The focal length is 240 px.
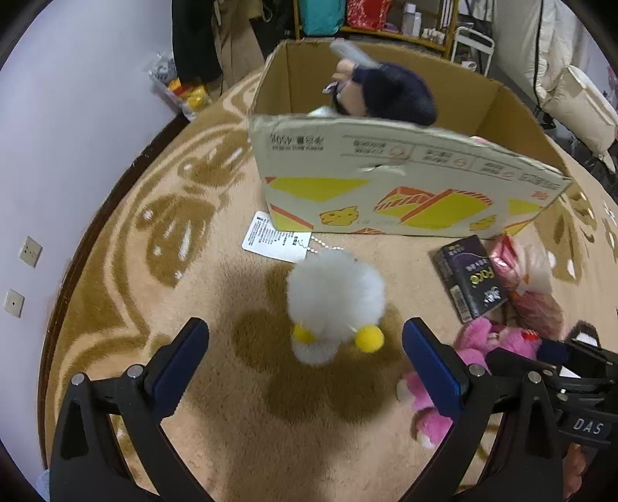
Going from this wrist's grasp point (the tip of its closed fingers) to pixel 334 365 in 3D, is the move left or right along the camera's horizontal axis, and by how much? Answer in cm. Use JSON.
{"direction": "right", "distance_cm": 2.0}

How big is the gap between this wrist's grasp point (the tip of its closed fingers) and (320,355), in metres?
0.041

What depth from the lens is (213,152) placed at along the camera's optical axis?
0.258m

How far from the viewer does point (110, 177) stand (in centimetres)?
73.1

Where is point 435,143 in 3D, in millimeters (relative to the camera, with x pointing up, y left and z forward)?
(54, -64, 97)

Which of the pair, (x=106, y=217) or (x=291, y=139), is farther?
(x=106, y=217)

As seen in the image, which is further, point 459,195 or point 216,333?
point 216,333

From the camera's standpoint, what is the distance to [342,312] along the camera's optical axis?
5.04 inches

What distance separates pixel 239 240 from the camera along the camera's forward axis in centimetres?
19.2

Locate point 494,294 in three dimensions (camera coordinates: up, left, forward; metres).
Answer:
(-0.034, -0.151, 0.143)

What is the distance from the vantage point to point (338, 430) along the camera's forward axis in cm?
12.4

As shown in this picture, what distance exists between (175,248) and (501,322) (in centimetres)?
31.1

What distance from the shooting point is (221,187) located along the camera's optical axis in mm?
227

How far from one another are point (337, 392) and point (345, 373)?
14mm

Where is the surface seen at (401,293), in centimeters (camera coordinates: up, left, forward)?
(-3.2, -7.3, 16.9)

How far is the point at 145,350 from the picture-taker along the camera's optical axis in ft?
0.475

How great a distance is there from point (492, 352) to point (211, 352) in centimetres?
19.5

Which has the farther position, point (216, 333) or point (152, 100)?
point (152, 100)

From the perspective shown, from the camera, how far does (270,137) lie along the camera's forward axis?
0.104m

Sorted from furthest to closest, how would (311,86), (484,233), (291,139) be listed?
(311,86) > (484,233) > (291,139)

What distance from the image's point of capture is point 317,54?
0.164 m

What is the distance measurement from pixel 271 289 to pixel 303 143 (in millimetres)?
106

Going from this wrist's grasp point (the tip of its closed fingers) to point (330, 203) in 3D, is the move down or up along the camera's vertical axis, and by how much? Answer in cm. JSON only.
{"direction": "up", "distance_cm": 6.7}

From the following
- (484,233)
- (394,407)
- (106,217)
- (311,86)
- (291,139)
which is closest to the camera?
(291,139)

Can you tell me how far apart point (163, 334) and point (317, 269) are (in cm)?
12.9

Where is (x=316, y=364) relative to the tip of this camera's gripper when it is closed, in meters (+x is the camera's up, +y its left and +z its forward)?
(-0.040, -0.008, 0.016)

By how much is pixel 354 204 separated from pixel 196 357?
13.0cm
